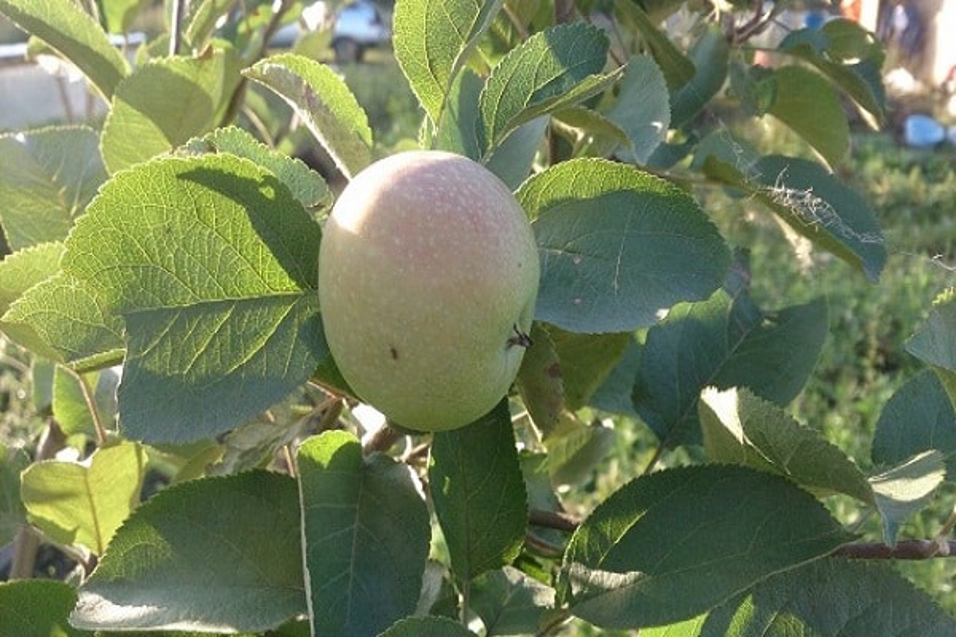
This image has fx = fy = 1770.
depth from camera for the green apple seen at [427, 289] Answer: 39.9 cm
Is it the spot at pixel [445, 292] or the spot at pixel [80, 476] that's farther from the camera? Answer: the spot at pixel [80, 476]
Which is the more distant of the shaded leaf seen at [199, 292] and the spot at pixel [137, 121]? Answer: the spot at pixel [137, 121]
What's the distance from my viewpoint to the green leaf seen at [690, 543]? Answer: 45.7 cm
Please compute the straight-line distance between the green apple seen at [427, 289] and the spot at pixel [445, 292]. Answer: 0.4 cm
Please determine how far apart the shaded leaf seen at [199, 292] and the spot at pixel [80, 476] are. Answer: 15.3 cm
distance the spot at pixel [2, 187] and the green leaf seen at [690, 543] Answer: 28.2 cm
